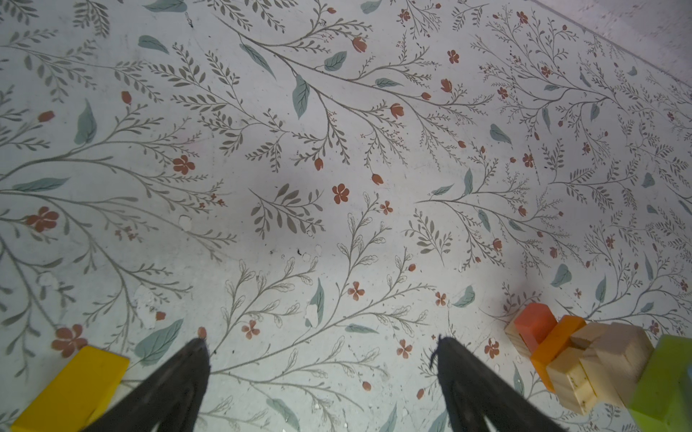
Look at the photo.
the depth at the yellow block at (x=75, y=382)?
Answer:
141 millimetres.
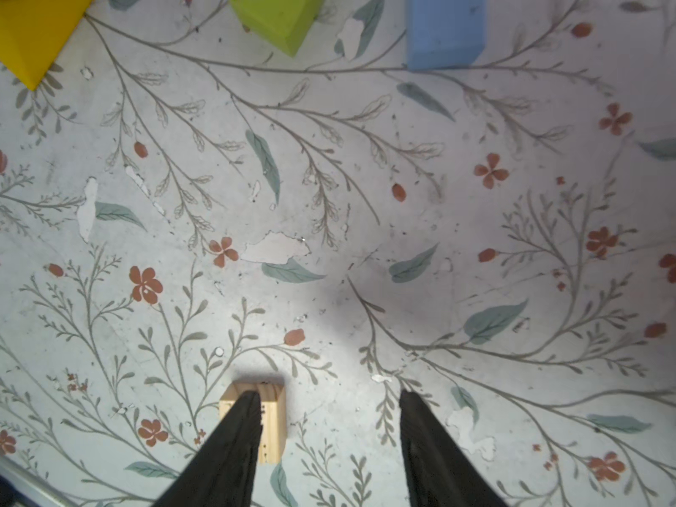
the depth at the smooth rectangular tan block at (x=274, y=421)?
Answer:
136 millimetres.
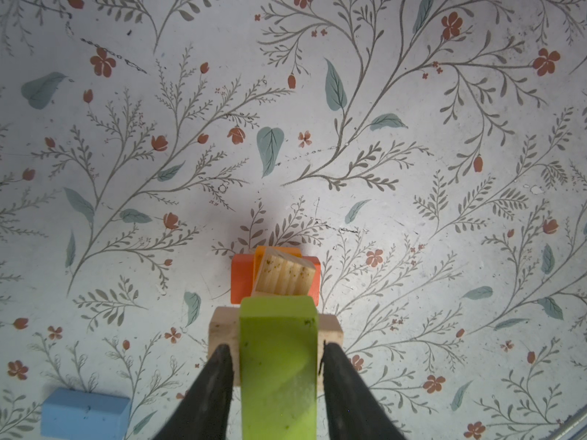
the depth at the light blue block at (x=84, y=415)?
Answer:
187 millimetres.
